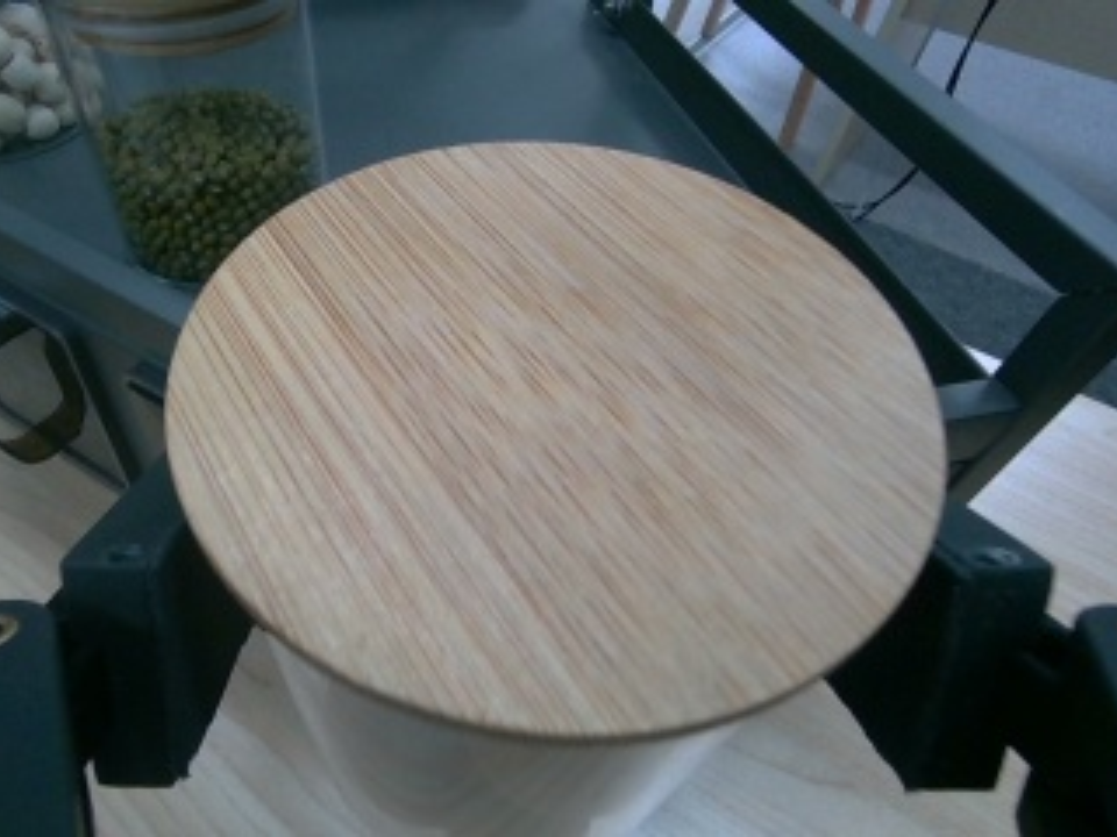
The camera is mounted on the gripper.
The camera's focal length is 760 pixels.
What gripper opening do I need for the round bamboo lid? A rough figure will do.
Around 67 mm, I'd say.
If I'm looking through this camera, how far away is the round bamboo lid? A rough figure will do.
66 mm from the camera.
